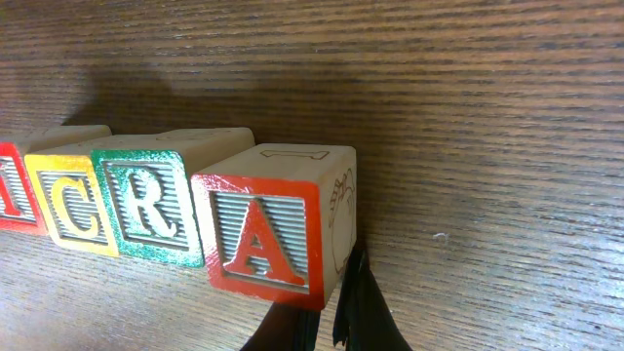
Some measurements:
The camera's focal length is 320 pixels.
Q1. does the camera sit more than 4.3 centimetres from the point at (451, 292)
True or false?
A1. true

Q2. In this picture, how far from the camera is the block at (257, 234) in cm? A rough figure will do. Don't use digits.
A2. seven centimetres

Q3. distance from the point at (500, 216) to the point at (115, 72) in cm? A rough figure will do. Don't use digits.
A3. thirteen centimetres

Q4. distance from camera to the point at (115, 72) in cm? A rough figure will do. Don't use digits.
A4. eleven centimetres

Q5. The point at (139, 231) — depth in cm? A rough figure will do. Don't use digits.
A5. eight centimetres

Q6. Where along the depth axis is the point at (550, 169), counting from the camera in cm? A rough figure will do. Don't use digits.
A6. seven centimetres

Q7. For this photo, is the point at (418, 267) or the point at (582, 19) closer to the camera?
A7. the point at (582, 19)

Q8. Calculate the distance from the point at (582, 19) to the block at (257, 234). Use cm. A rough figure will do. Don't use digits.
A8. eight centimetres

